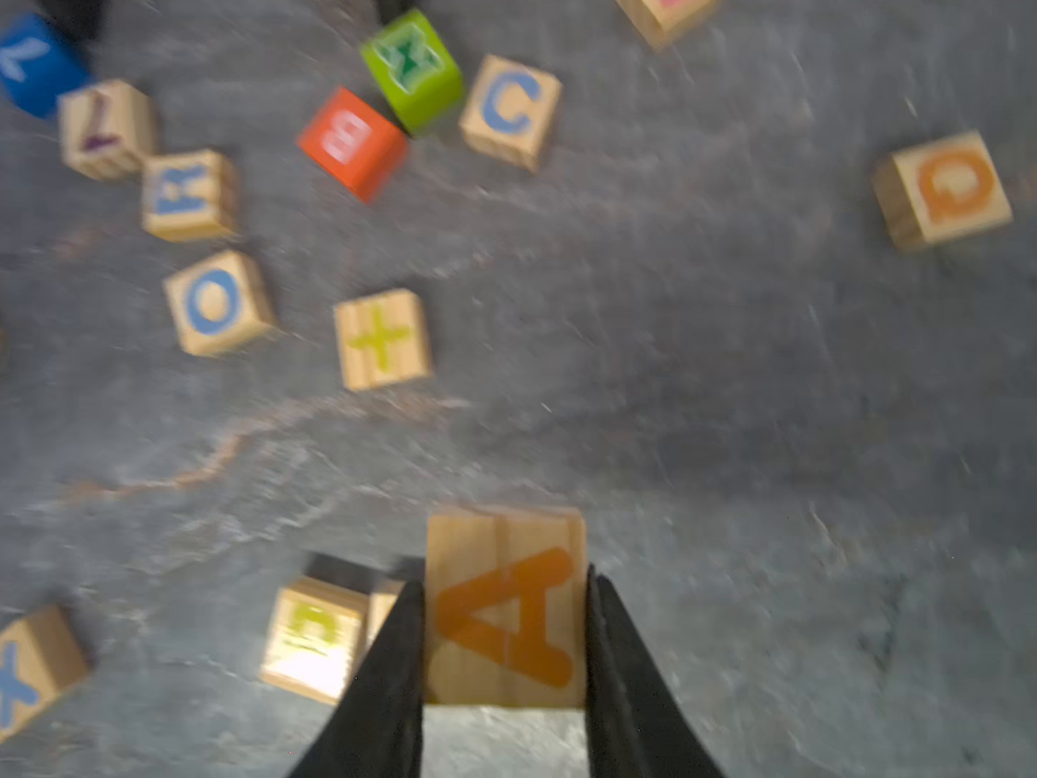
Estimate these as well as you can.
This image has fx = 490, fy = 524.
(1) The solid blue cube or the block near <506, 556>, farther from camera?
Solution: The solid blue cube.
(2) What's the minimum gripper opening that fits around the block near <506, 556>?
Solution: Approximately 27 mm.
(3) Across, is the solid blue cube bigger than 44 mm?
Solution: No.
